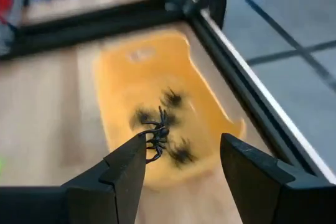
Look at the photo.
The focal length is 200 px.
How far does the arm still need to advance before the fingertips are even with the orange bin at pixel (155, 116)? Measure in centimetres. 11.3
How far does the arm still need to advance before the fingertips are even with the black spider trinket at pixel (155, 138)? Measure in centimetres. 9.1
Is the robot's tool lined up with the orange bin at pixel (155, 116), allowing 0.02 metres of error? No.
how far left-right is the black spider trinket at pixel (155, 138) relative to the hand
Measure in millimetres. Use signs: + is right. -24
